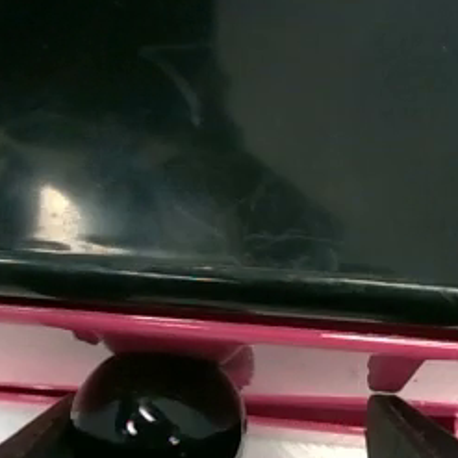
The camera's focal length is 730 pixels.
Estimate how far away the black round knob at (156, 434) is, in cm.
12.7
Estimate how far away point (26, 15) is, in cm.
10.9
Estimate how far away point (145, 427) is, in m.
0.119
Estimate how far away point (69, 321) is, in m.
0.108
